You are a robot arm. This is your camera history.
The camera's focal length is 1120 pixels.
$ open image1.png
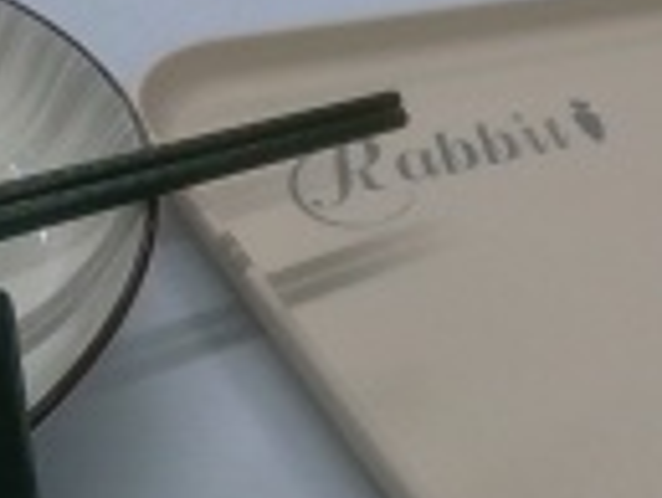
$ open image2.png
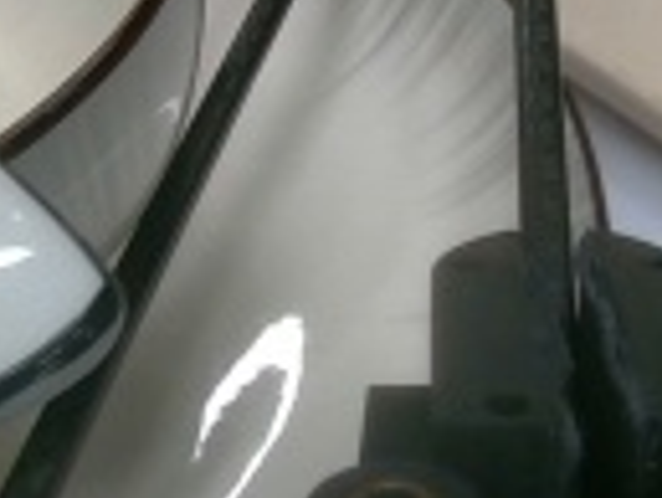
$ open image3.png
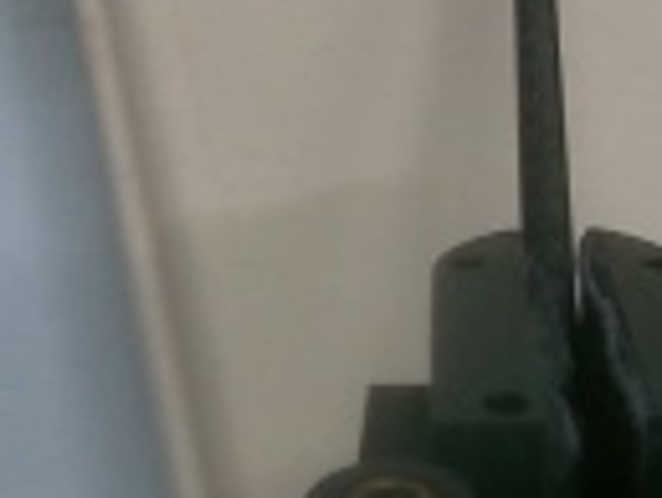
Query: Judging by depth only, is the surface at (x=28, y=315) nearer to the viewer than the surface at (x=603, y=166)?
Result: yes
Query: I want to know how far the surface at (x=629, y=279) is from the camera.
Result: 9.4 centimeters
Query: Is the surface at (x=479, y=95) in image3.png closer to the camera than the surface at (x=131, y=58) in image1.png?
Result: yes
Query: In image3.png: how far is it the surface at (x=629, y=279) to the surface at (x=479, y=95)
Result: 6.4 centimeters
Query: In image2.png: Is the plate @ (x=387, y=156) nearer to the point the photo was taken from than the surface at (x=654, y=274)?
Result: no
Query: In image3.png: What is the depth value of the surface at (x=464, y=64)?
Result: 15.4 centimeters
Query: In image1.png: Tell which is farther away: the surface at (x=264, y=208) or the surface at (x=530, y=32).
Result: the surface at (x=530, y=32)
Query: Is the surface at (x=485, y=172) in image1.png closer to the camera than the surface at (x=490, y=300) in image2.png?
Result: no
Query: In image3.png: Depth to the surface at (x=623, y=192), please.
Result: 15.1 centimeters
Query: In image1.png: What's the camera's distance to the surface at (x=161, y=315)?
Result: 22.5 centimeters
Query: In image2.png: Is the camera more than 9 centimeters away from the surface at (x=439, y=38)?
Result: yes
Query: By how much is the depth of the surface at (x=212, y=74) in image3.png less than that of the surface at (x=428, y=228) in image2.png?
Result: 3.0 centimeters
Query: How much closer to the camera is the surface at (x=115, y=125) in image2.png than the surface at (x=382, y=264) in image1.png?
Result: 13.1 centimeters
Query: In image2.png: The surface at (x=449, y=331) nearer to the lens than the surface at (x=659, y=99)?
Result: yes
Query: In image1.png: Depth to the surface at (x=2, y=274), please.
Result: 21.3 centimeters
